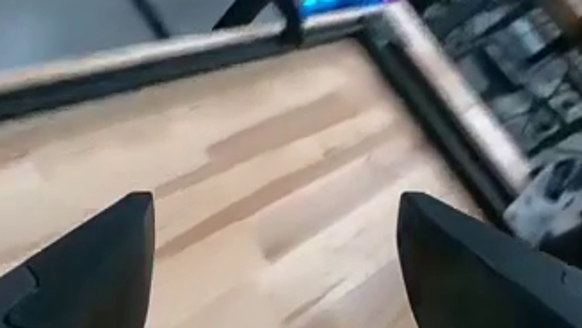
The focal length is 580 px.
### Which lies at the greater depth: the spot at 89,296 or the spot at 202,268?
spot at 202,268

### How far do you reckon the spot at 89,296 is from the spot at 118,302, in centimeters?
1.3

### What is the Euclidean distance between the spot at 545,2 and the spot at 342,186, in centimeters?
123.0

